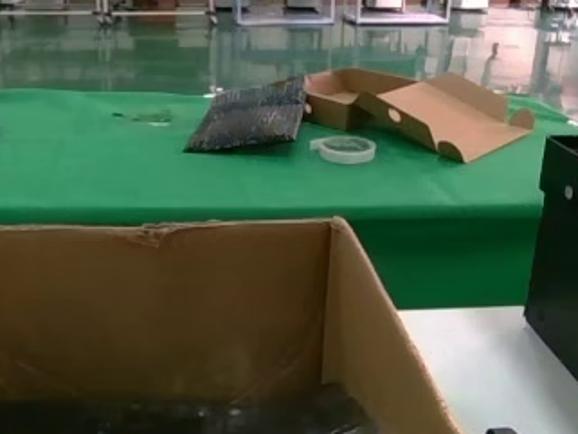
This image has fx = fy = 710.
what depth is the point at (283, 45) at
616.9cm

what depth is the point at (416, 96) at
124.9cm

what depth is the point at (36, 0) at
695.0cm

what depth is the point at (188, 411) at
43.7cm

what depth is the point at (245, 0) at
732.4cm

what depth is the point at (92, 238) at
40.8cm

